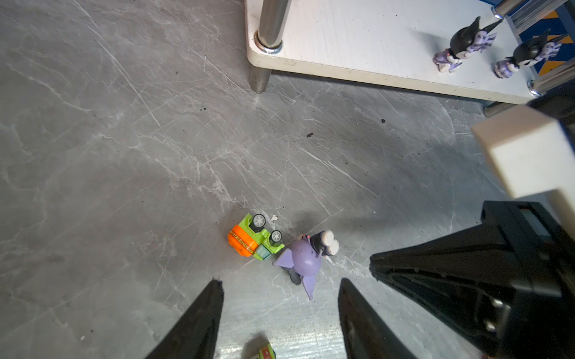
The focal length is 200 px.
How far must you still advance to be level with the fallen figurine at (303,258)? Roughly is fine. 8 cm.
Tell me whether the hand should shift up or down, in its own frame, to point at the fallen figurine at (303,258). Down.
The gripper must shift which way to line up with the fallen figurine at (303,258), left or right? Right.
